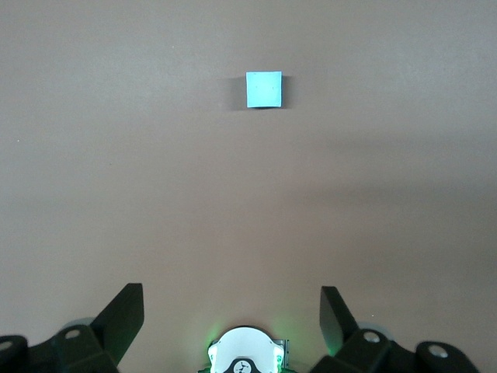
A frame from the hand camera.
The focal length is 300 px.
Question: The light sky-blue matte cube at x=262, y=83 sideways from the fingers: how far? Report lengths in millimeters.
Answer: Looks like 30 millimetres to the right.

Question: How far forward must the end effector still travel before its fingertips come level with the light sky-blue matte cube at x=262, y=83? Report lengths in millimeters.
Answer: That'd be 379 millimetres.

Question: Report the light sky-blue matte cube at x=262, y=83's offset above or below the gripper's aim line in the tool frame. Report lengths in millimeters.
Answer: Move 215 millimetres up.

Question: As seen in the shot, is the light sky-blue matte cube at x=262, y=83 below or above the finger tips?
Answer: In the shot, the light sky-blue matte cube at x=262, y=83 is above the finger tips.

